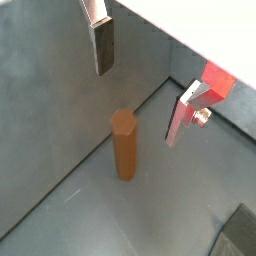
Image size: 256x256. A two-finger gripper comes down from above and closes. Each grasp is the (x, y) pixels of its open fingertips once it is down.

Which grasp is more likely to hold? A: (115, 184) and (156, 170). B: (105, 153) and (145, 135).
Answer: B

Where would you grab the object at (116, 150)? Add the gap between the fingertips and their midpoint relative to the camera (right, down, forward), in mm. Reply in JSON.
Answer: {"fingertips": [[104, 142], [144, 138]], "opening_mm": 54, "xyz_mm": [0, 12, 213]}

